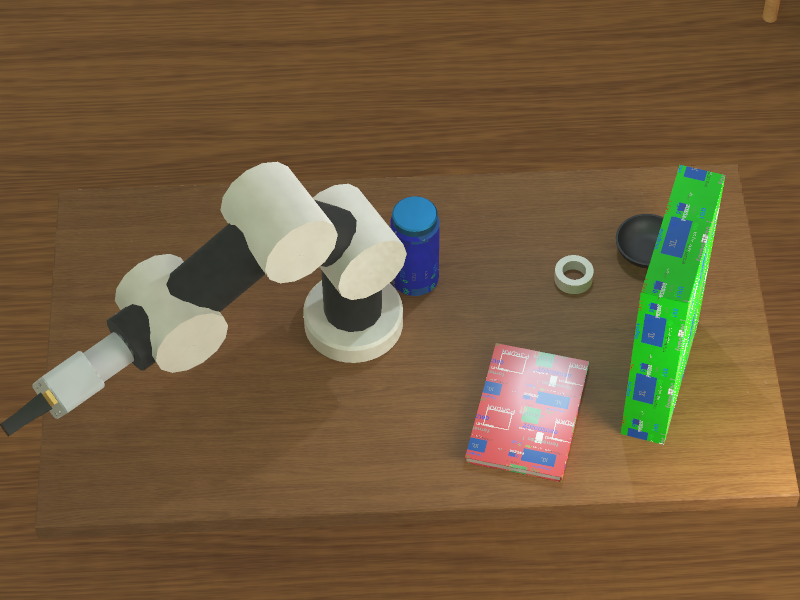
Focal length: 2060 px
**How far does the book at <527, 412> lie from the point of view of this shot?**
Looks like 2.63 meters.

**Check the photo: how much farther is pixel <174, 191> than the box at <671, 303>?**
0.49 meters.

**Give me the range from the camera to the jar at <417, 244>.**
Estimated at 2.66 meters.

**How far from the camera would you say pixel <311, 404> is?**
It's about 2.66 meters away.

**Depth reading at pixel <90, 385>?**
I'd estimate 2.45 meters.

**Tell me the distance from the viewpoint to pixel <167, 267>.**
I'd say 2.53 meters.

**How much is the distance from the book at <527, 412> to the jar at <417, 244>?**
It's about 0.26 meters.

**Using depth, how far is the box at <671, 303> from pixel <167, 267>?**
My estimate is 0.62 meters.

